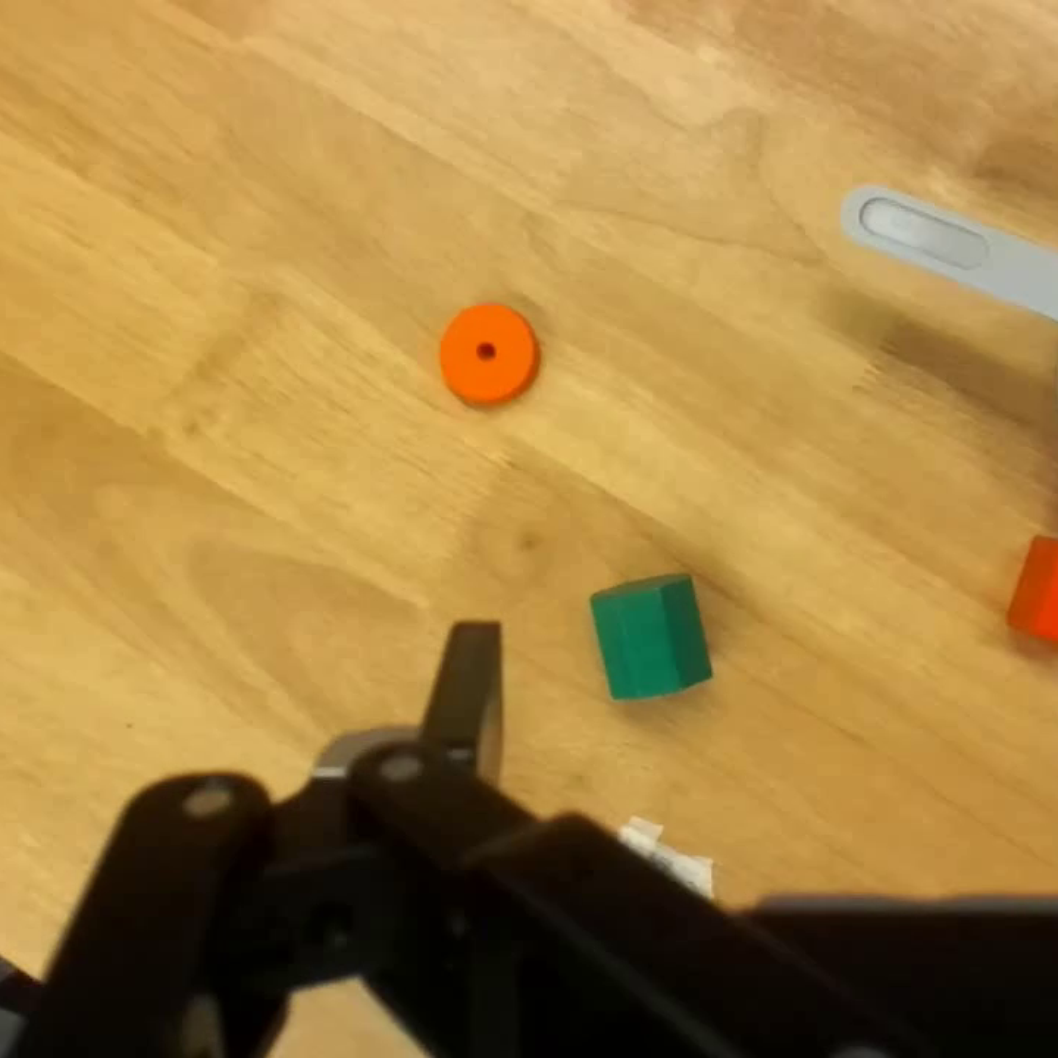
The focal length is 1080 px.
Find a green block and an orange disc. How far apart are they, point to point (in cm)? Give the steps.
Green block: at (650, 634), depth: about 37.0 cm
Orange disc: at (487, 347), depth: about 40.2 cm
Gap across the image: about 12.0 cm
Depth gap = 40.2 - 37.0 = 3.2 cm
Total distance = sqrt(gap across the image^2 + depth gap^2) = sqrt(12.0^2 + 3.2^2) = 12.4 cm
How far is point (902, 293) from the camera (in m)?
0.391
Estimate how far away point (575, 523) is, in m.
0.409
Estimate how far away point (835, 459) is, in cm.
39.7
